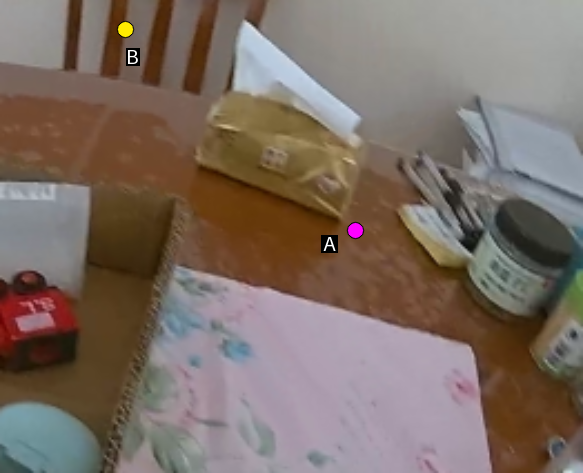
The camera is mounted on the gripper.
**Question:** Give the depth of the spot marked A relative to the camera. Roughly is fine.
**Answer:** approximately 0.55 m

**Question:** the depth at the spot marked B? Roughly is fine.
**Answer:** approximately 1.20 m

